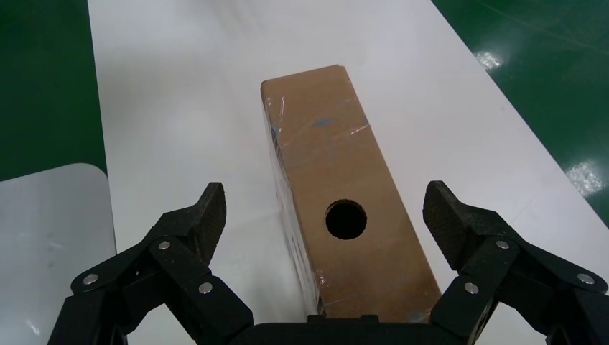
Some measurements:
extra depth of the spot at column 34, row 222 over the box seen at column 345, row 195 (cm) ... 24.4
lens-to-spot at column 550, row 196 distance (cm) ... 38.7
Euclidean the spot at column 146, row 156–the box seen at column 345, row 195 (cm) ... 35.8
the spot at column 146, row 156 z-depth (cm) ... 42.0
